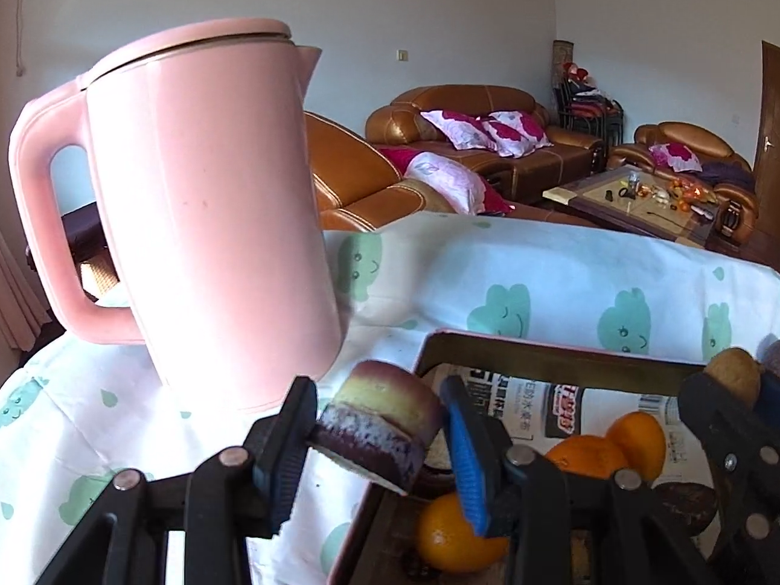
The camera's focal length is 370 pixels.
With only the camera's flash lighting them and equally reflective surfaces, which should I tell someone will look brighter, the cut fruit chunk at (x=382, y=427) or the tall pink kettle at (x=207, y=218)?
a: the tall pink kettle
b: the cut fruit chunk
b
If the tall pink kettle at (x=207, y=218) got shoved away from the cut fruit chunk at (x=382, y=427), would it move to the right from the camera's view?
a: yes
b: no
b
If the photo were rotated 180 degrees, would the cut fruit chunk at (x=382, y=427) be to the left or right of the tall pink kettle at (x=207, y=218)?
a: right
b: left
b
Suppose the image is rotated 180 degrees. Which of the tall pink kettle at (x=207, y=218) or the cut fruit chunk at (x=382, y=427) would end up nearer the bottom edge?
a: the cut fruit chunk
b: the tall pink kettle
b
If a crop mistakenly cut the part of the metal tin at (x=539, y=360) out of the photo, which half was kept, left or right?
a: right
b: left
b
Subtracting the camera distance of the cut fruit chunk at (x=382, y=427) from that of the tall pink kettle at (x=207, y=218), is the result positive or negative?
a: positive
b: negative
a
